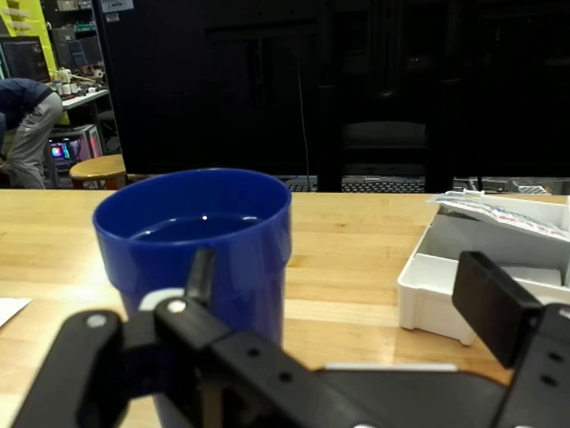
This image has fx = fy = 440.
The real-world distance between the table at column 25, row 249 and the packet at column 506, row 219 is approximately 503 millimetres.
As the crow flies, the wooden stool at column 97, row 169 to the spot at column 12, row 34 is 3662 millimetres.
The depth at the packet at column 506, row 219 is 346 millimetres.
Checking the wooden stool at column 97, row 169 against the table at column 25, row 249, the farther from the camera turns out to be the wooden stool.
The estimated distance from the spot at column 540, row 400 to the spot at column 89, row 301 is 389 millimetres.
The depth of the spot at column 147, row 87 is 1202 millimetres.
For the spot at column 89, row 301 versus the spot at column 12, row 34, the deeper object is the spot at column 12, row 34.
